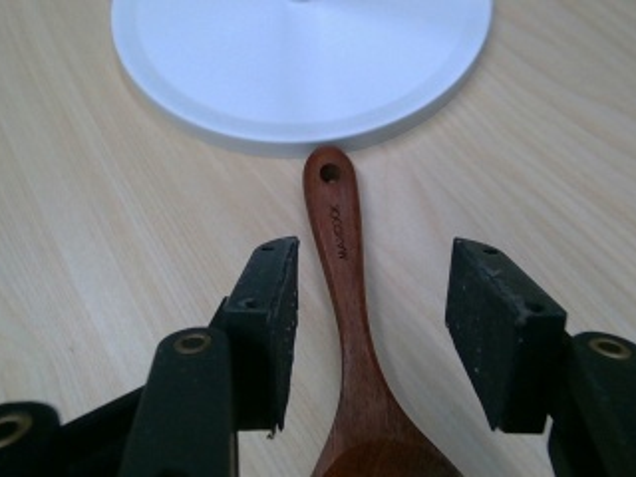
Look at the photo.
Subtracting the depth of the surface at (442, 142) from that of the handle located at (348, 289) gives -0.036 m.
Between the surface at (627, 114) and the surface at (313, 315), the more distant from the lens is the surface at (627, 114).
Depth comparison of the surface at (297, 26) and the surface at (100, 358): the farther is the surface at (297, 26).
